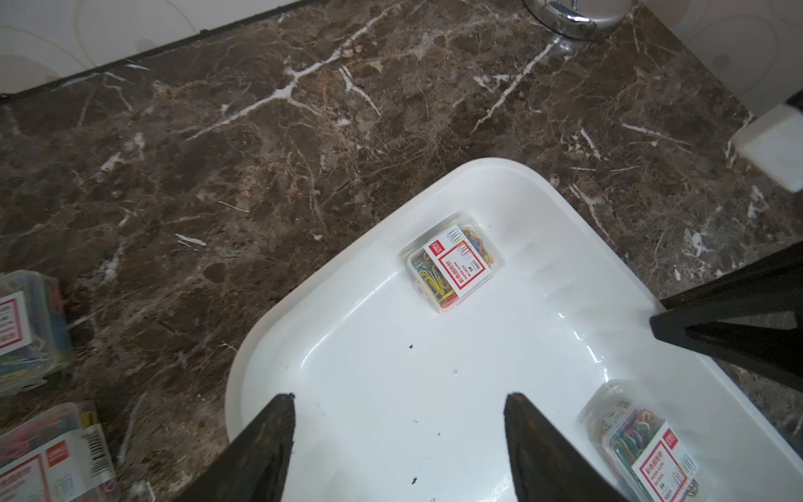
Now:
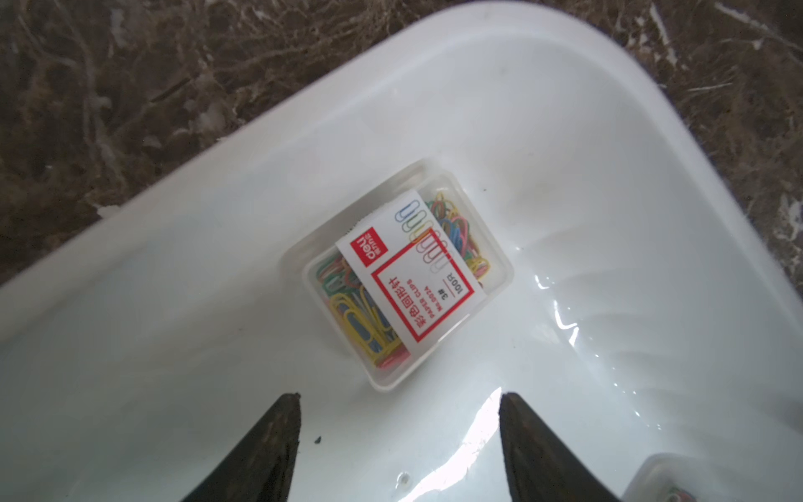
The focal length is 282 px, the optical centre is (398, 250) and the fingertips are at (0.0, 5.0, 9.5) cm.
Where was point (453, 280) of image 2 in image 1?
[475, 263]
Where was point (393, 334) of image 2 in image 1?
[448, 287]
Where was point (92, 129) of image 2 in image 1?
[312, 203]
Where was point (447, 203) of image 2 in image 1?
[470, 231]
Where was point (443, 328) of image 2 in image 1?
[472, 284]
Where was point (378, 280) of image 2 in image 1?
[441, 262]
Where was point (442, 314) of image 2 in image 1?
[471, 278]
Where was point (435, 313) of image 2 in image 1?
[467, 277]
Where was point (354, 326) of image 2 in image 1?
[429, 286]
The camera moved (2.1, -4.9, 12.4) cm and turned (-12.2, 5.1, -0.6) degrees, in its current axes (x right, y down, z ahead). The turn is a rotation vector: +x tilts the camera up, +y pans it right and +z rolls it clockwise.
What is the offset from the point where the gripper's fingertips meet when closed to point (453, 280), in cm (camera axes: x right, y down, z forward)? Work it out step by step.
In image 1: (475, 263)
Lens distortion: small
Corrected for the turn = (475, 263) rotated by (12.2, -5.1, 0.6) degrees = (449, 203)
Parallax in y = 203 - 280 = -77 px
Pixels from centre = 203 - 250 = -47 px
Depth = (focal length * move down - pixels from centre * move ahead) / parallax = (282 * (-4.9) - (-47) * 12.4) / (-77) = (-1381.8 - (-582.8)) / (-77) = -799 / (-77) = 10.4 cm
Right of the camera = (x - centre x) * depth / focal length = (453 - 398) * 10.4 / 282 = 2.0 cm
Down from the camera = (y - centre y) * depth / focal length = (280 - 250) * 10.4 / 282 = 1.1 cm
From the fingertips = (right, down, depth) - fingertips = (2.0, 1.1, 10.4) - (0.0, 5.0, 9.5) = (2.0, -3.9, 0.9) cm
Between the fingers? no
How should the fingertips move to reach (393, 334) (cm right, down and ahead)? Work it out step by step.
In image 1: (448, 287)
Lens distortion: small
Corrected for the turn = (448, 287) rotated by (12.2, -5.1, 0.6) degrees = (422, 227)
Parallax in y = 227 - 334 = -107 px
Pixels from centre = 227 - 250 = -23 px
Depth = (focal length * move down - pixels from centre * move ahead) / parallax = (282 * (-4.9) - (-23) * 12.4) / (-107) = (-1381.8 - (-285.2)) / (-107) = -1096.6 / (-107) = 10.2 cm
Right of the camera ≈ -0.2 cm
Down from the camera ≈ 2.9 cm
From the fingertips = (right, down, depth) - fingertips = (-0.2, 2.9, 10.2) - (0.0, 5.0, 9.5) = (-0.2, -2.1, 0.7) cm
Between the fingers? no
